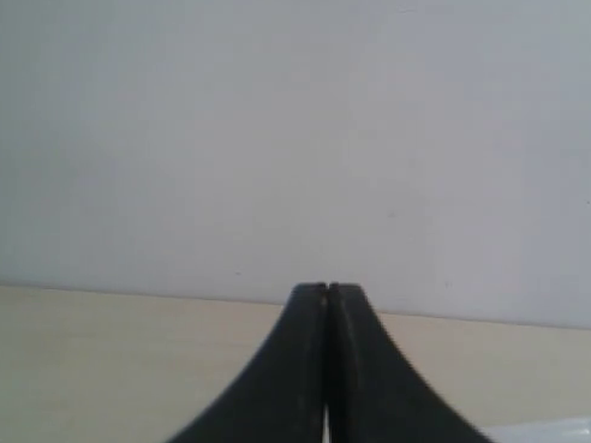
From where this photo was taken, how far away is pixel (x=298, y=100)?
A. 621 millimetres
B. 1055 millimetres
A

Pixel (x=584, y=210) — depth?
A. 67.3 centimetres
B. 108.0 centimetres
A

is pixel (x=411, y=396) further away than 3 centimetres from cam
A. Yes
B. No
A

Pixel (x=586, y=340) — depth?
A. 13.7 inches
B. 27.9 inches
B

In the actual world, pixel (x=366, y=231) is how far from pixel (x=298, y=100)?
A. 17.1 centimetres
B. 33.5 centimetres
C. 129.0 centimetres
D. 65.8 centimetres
A

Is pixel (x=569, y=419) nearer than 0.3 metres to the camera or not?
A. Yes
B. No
B

